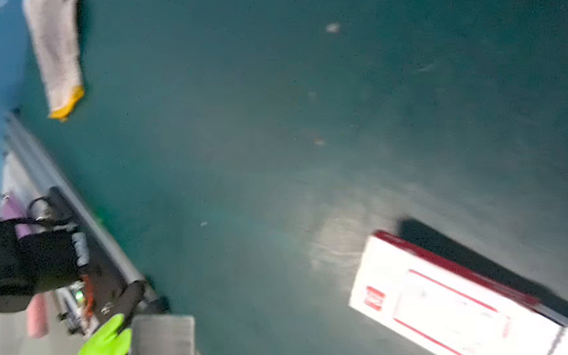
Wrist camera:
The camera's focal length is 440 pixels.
farther object (the spot at pixel (109, 98) | the spot at pixel (44, 309)) ... the spot at pixel (44, 309)
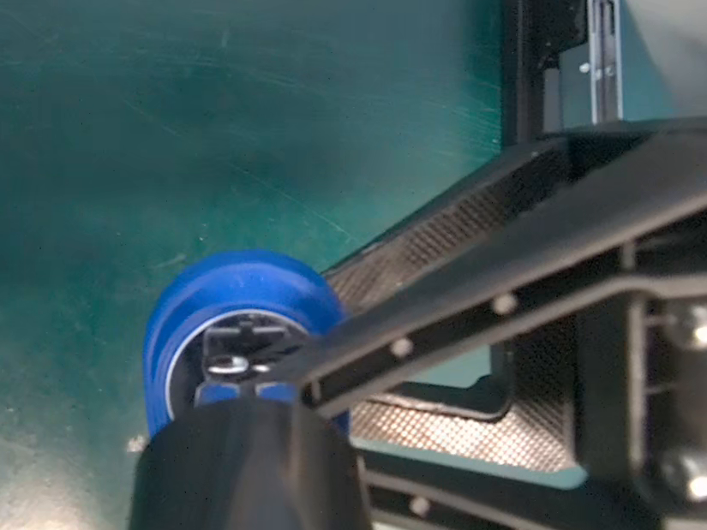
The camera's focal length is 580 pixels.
farther object (the spot at pixel (109, 165) | the spot at pixel (478, 20)) ... the spot at pixel (478, 20)
